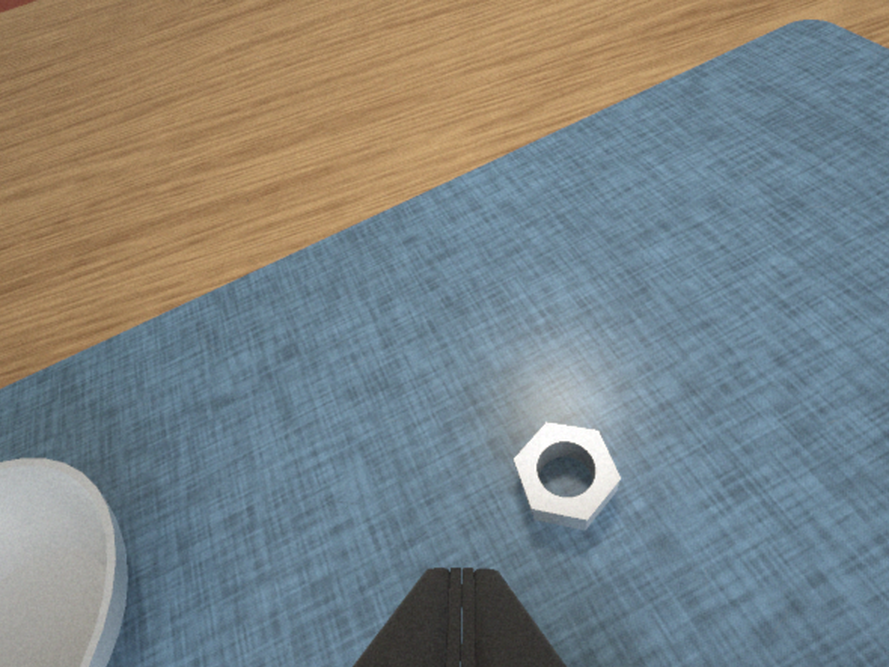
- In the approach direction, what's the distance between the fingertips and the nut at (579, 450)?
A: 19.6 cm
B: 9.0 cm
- B: 9.0 cm
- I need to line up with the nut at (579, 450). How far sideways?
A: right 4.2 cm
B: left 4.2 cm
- A: right 4.2 cm
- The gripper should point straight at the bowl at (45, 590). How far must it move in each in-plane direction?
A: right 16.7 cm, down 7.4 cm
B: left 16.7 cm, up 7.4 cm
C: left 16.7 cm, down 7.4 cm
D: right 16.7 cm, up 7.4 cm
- C: left 16.7 cm, down 7.4 cm
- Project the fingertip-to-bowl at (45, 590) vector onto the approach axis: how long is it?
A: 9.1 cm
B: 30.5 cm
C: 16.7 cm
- A: 9.1 cm
